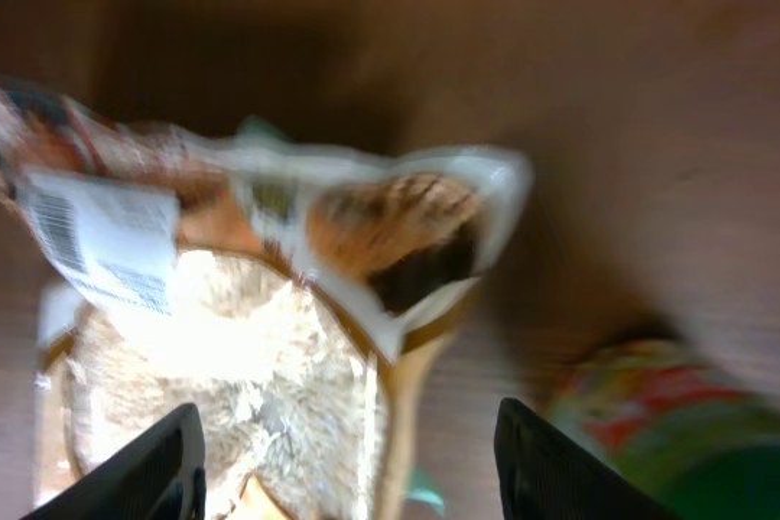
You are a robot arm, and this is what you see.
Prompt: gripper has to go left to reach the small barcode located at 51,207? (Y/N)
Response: Y

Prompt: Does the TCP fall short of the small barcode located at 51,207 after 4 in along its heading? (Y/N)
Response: N

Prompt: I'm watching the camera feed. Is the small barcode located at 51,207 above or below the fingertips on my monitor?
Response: above

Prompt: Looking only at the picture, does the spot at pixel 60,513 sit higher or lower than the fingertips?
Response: lower

